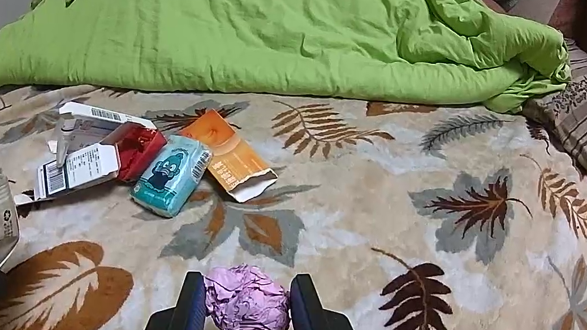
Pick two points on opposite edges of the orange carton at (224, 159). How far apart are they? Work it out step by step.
True span ≈ 4.7 cm
Edges: (211, 172), (245, 141)
Span in the image = √((245 − 211)² + (172 − 141)²) = 46 px
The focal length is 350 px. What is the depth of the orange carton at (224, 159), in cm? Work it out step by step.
Depth = focal length × true span / span in the image = 350 × 4.7 / 46 = 35.8 cm
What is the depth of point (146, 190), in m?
0.311
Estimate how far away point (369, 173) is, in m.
0.348
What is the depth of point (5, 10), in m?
0.869
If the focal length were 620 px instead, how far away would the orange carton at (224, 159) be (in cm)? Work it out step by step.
Depth = focal length × true span / span in the image = 620 × 4.7 / 46 = 63.3 cm
